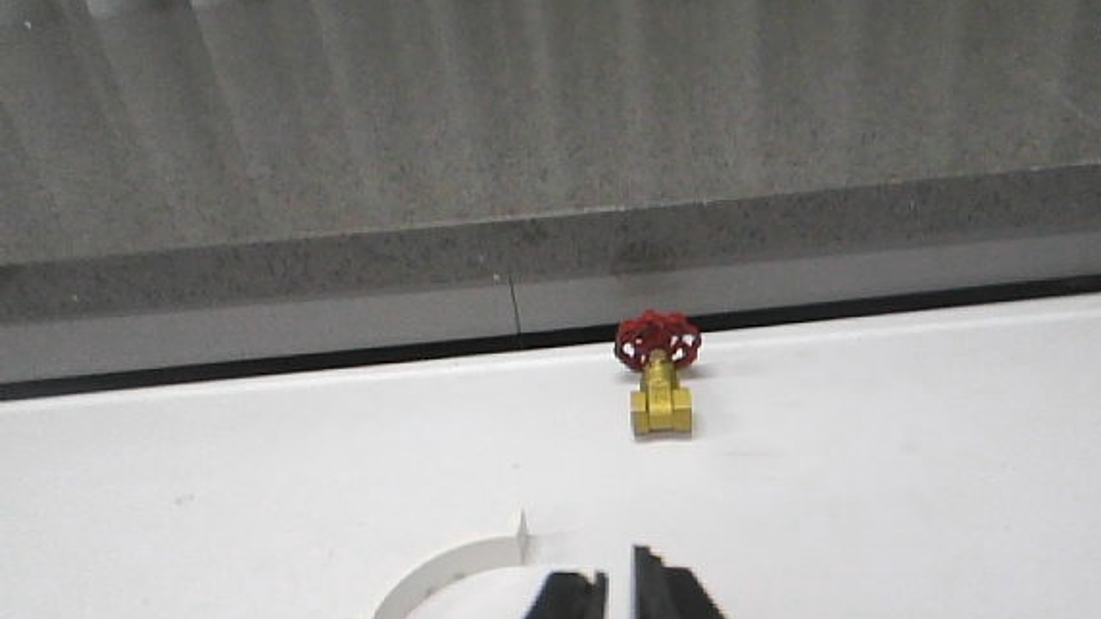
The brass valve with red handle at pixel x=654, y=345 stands 4.2 centimetres high.
